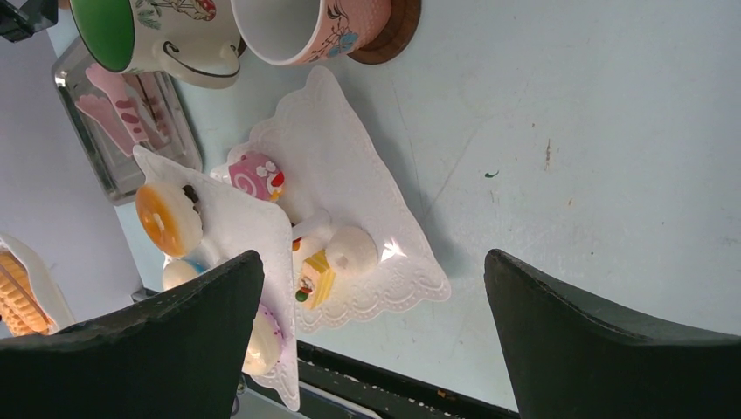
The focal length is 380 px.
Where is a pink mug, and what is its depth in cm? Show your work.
Pixel: (297, 30)
Edge pixels: (241, 32), (379, 32)
Size in the image = 379 - 241 = 138 px
Actual size ≈ 10.3 cm
Depth = focal length × actual size / size in the image = 380 × 10.3 / 138 = 28.4 cm
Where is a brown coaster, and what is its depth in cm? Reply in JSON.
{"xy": [390, 43], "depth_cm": 31.0}
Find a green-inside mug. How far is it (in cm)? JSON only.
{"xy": [173, 37], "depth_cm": 32.7}
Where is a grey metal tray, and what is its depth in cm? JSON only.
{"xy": [119, 174], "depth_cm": 67.3}
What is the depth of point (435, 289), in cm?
36.0
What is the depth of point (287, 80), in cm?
39.2
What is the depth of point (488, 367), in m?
0.381
